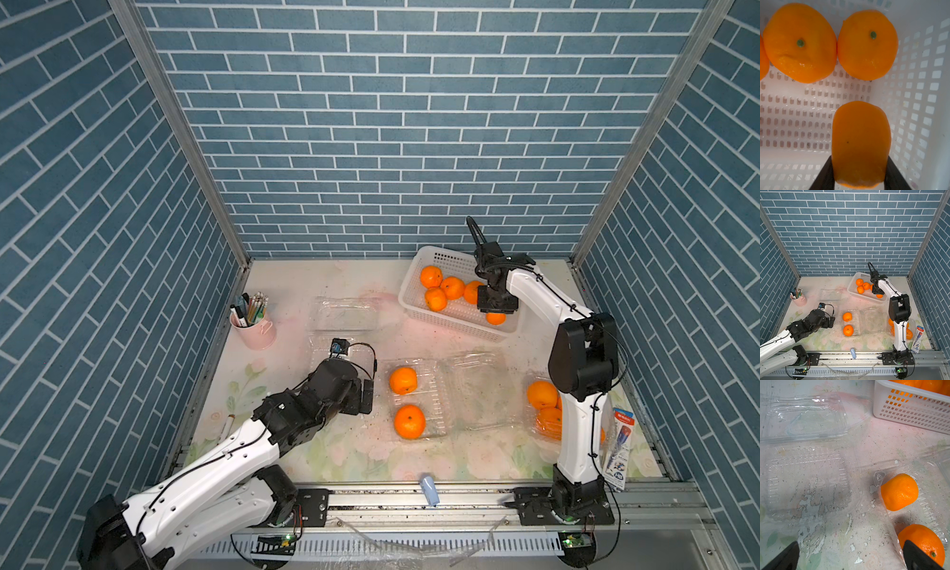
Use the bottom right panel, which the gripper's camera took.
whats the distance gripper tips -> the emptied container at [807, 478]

19cm

